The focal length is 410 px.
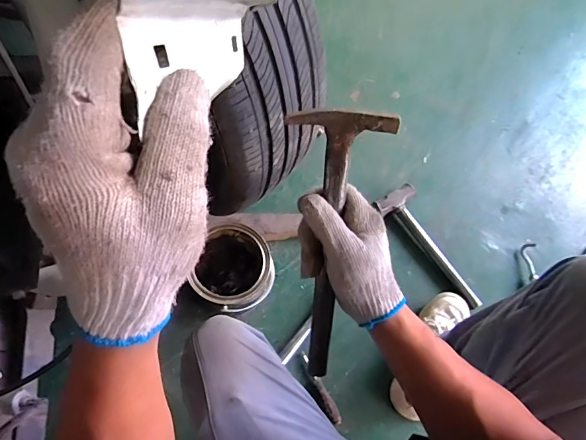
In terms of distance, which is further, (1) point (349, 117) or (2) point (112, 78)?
(1) point (349, 117)

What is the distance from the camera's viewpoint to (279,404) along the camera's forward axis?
1.873 ft

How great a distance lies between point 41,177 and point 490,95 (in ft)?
4.24

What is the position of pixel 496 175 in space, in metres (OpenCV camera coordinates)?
(0.528, -0.114, 1.094)

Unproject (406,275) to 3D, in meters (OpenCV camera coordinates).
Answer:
(0.259, 0.129, 0.951)

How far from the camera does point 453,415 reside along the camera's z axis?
15.26 inches

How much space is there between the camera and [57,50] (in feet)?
0.46

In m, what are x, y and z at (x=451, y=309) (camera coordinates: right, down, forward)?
(0.328, 0.186, 0.871)

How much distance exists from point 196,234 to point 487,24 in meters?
1.42

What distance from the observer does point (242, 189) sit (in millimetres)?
630

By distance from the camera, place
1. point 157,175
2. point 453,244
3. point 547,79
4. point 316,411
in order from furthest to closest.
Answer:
point 547,79 → point 453,244 → point 316,411 → point 157,175

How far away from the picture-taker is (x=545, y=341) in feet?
1.55

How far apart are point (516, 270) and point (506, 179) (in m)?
0.25

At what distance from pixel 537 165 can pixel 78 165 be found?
1216 millimetres

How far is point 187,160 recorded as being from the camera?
170mm

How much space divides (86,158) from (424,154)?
3.421ft

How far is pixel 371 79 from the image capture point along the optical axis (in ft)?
3.79

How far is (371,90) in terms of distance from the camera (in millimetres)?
1159

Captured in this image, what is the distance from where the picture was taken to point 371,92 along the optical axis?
45.65 inches

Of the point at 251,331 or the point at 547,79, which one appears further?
the point at 547,79

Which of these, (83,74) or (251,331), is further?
(251,331)

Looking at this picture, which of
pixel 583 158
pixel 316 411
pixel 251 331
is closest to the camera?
pixel 316 411

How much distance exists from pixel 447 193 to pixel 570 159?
14.20 inches
